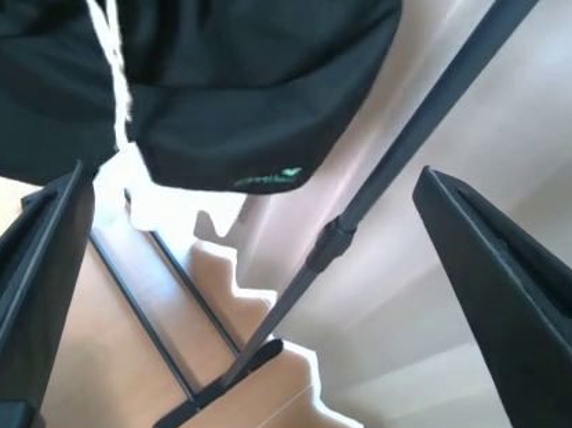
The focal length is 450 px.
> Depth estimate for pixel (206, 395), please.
111.7 cm.
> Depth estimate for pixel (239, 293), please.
131.5 cm.
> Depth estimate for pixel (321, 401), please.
122.9 cm.
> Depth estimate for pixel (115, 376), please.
107.6 cm.
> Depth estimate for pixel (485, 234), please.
12.3 cm.
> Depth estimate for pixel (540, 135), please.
53.6 cm.
